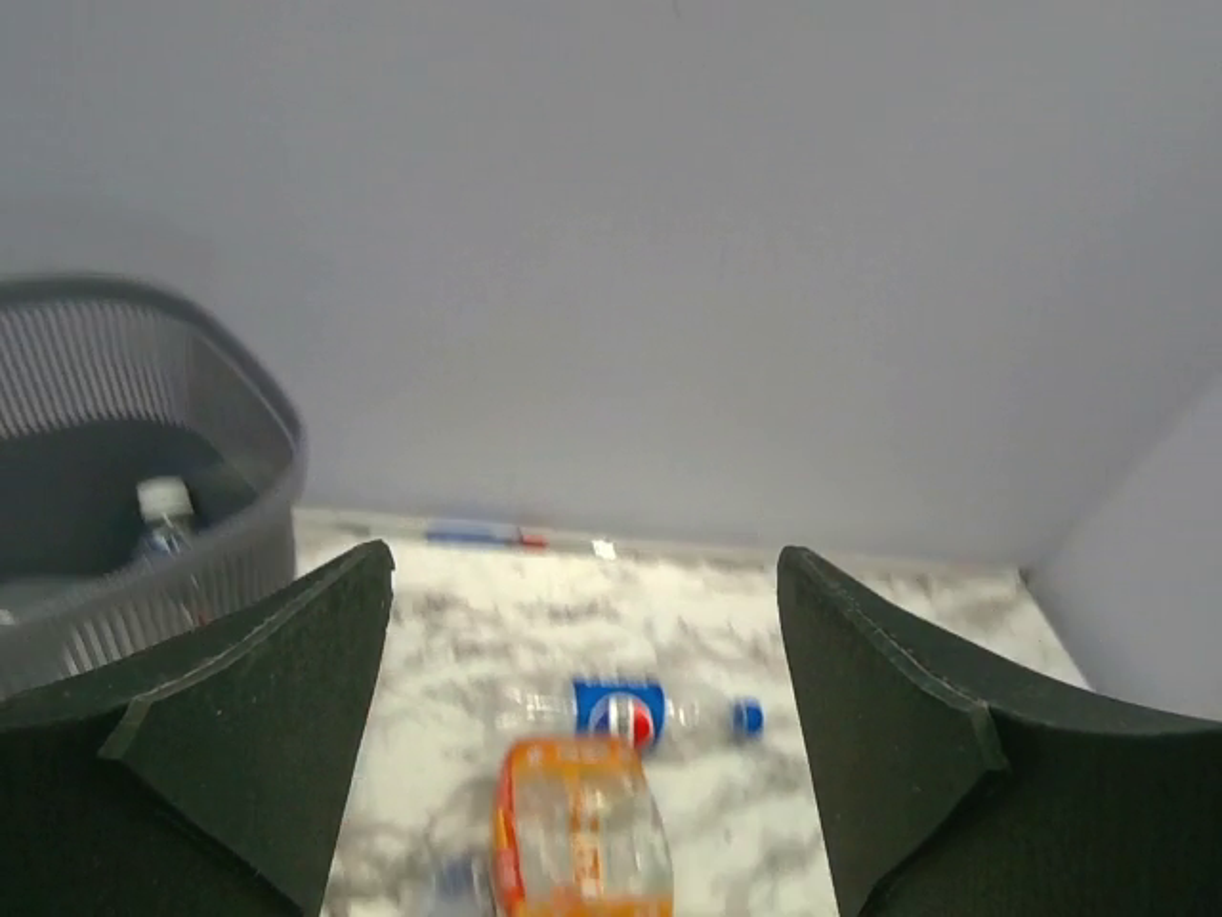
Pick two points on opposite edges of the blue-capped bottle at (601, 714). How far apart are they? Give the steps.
Actual size ≈ 23.0 cm
Endpoints: (491, 714), (762, 714)
Size in the image = 762 - 491 = 271 px
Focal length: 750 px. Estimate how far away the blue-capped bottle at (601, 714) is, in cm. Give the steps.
Distance from the camera = focal length × actual size / size in the image = 750 × 23.0 / 271 = 63.7 cm
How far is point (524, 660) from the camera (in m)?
0.667
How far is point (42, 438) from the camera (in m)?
0.480
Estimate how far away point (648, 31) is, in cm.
48.4
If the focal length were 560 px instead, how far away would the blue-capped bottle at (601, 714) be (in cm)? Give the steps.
Distance from the camera = focal length × actual size / size in the image = 560 × 23.0 / 271 = 47.5 cm
